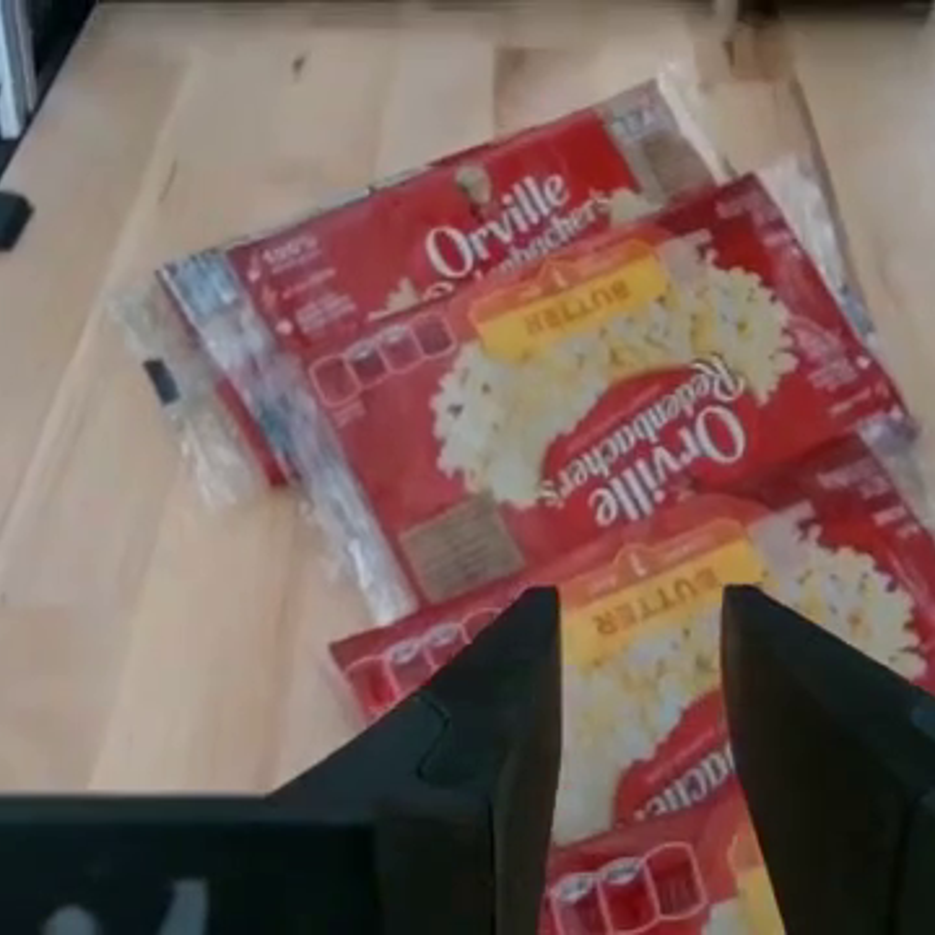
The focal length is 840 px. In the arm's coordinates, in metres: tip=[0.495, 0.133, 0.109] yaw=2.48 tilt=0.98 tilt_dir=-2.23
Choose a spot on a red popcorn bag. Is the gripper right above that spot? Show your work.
Red popcorn bag: at (666, 873)
Where the gripper would land: (619, 808)
Error right in the picture ≈ 0.009 m
Error up in the picture ≈ -0.016 m
Picture right, in the arm's axes = (cos(yaw), sin(yaw)) = (cos(2.48), sin(2.48)) = (-0.789, 0.614)
Picture up, in the arm's axes = (-sin(yaw), cos(yaw)) = (-0.614, -0.789)
Move = error right · picture right + error up · picture up = 0.009 · (-0.789, 0.614) + (-0.016) · (-0.614, -0.789) = (0.003, 0.018) m
Target = tip + move = (0.495, 0.133) + (0.003, 0.018) = (0.498, 0.151) m
Length of the move = √(0.003² + 0.018²) = 0.018 m
Lined up (within 0.02 m)? 0.018 < 0.02, so yes
